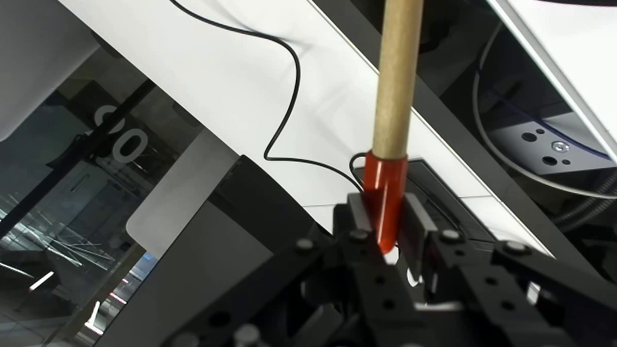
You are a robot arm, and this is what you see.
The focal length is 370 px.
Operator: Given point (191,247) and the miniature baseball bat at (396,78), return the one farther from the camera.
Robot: The farther one is point (191,247).
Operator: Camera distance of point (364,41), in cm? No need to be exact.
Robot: Estimated at 45cm.
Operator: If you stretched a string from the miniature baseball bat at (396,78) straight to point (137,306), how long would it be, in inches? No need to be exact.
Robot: 15in or so.
